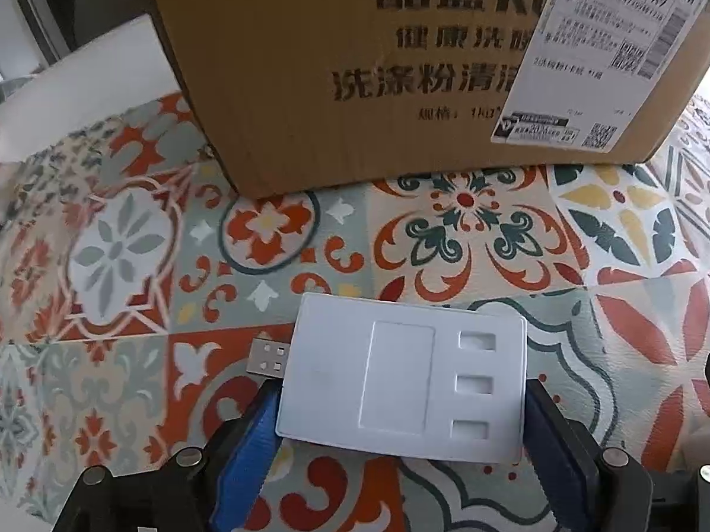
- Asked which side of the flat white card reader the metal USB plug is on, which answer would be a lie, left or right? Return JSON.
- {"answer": "right"}
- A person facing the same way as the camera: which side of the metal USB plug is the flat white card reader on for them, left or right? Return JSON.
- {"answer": "right"}
